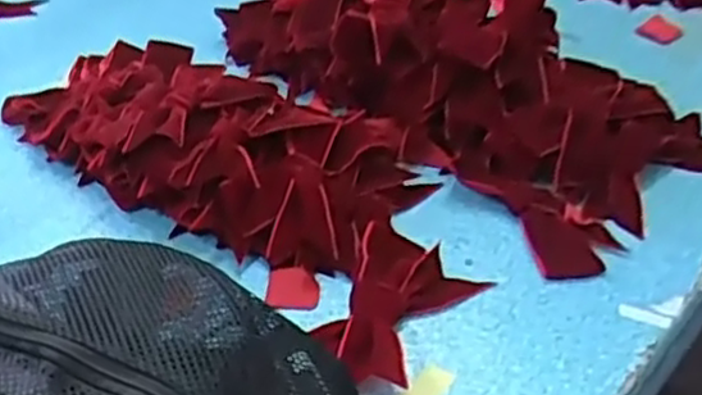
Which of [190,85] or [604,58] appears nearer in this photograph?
[190,85]

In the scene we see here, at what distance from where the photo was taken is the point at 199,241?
0.575 metres

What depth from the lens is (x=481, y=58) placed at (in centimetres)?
64.2

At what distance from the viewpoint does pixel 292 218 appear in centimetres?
56.5

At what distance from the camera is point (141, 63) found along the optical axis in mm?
685

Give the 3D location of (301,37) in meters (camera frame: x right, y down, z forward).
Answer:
(-0.043, -0.125, 0.700)

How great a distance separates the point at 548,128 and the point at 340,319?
211 millimetres

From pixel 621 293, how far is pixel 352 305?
160 millimetres

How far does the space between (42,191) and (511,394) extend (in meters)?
0.375

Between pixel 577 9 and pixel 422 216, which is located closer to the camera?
pixel 422 216

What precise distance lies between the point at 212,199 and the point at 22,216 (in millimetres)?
157

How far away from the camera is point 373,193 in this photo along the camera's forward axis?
1.966 ft

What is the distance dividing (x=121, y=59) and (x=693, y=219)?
1.439 feet

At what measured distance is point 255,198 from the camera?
573mm

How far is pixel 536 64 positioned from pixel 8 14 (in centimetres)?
54.9

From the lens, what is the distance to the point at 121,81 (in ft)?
2.211

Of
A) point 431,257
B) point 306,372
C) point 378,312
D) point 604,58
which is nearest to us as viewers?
point 306,372

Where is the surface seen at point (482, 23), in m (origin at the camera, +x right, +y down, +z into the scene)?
(0.090, -0.125, 0.684)

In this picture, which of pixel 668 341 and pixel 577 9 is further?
pixel 577 9

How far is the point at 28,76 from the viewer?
0.764 meters

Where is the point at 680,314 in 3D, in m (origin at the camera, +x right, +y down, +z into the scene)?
(0.184, 0.070, 0.538)

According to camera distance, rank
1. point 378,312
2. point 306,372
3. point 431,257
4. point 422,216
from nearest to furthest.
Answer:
point 306,372
point 378,312
point 431,257
point 422,216

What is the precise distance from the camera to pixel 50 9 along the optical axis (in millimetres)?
924
